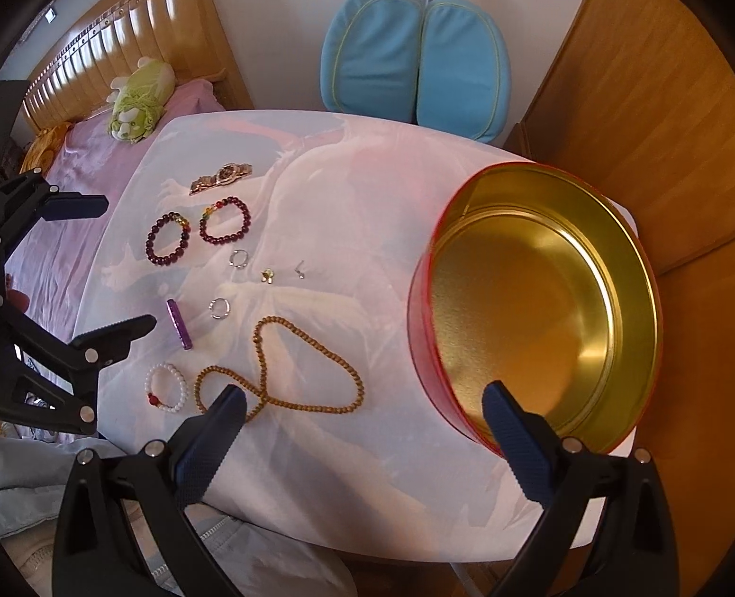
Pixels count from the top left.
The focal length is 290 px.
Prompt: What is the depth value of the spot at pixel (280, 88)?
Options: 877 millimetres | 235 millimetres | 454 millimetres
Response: 877 millimetres

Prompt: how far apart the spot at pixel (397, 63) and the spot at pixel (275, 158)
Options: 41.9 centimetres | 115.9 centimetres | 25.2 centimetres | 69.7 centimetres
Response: 41.9 centimetres

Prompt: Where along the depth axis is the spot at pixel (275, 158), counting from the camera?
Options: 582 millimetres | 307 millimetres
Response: 307 millimetres

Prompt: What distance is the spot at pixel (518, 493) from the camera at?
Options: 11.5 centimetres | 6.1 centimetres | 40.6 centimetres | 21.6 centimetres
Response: 21.6 centimetres

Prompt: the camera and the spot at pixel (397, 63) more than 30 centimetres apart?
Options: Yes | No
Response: Yes

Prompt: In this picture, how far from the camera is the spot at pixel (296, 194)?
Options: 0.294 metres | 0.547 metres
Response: 0.294 metres

